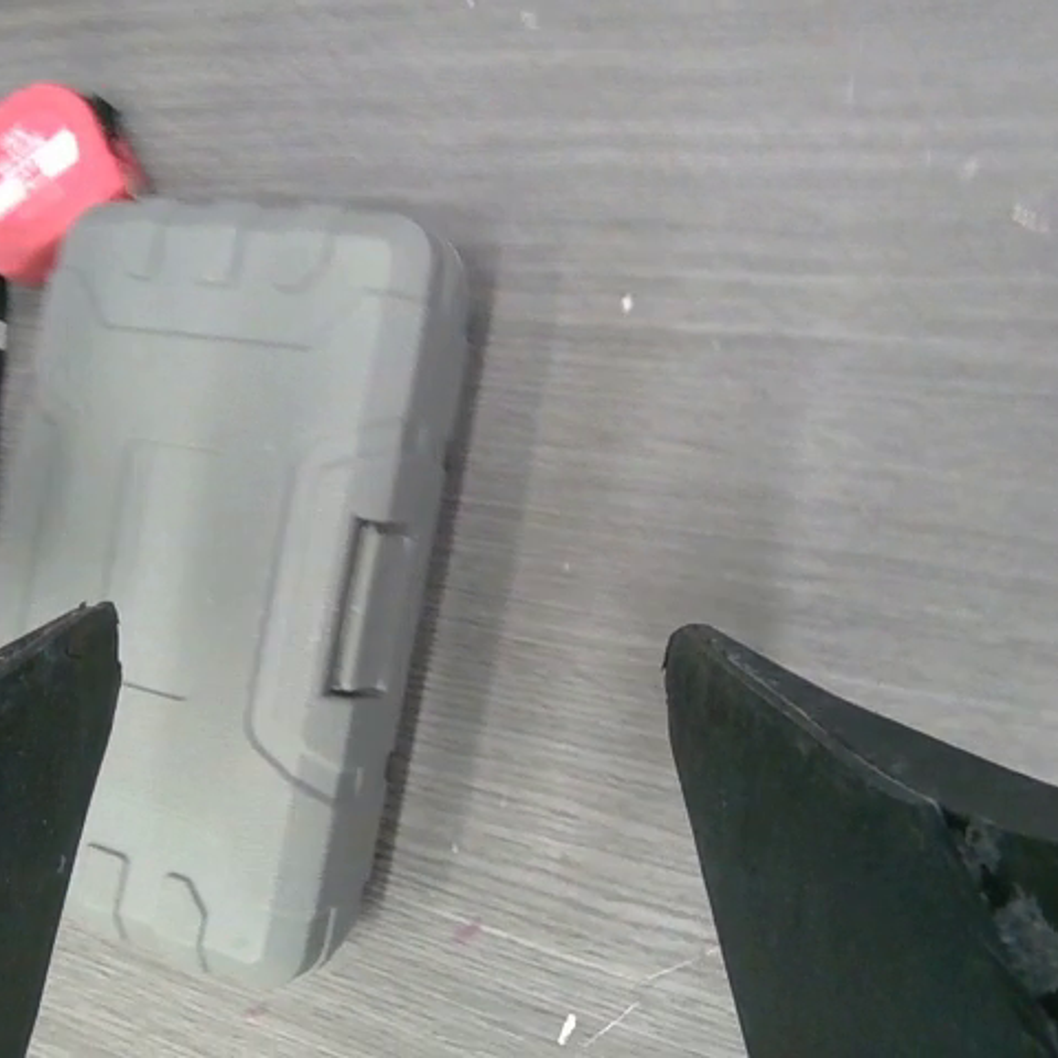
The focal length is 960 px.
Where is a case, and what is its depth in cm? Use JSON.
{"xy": [228, 463], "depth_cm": 24.5}
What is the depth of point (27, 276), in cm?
32.1
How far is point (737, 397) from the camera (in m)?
0.25
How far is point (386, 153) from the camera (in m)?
0.29
